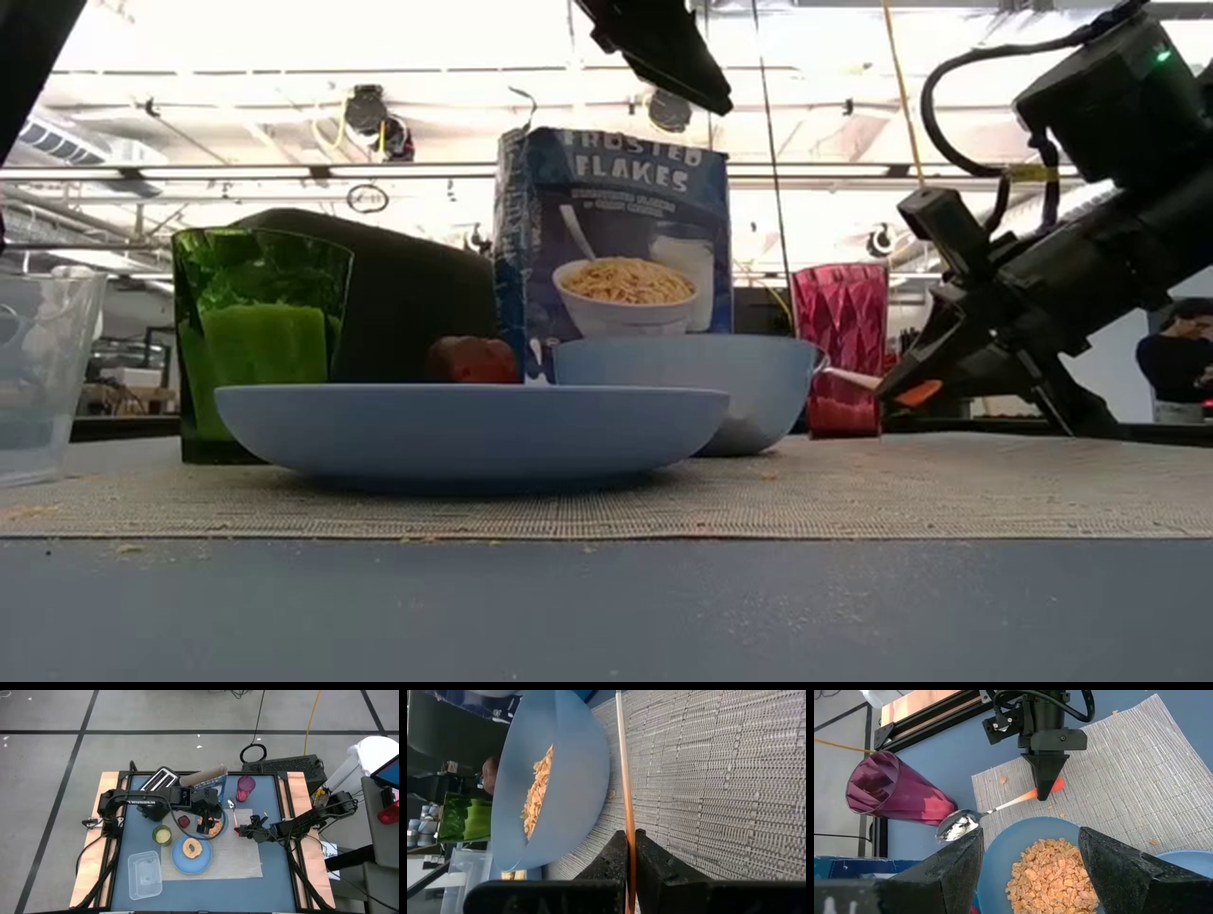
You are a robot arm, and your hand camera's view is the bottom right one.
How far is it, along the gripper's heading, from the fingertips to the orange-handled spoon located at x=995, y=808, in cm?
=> 25.5 cm
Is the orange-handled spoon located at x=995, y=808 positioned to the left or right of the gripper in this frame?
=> Left
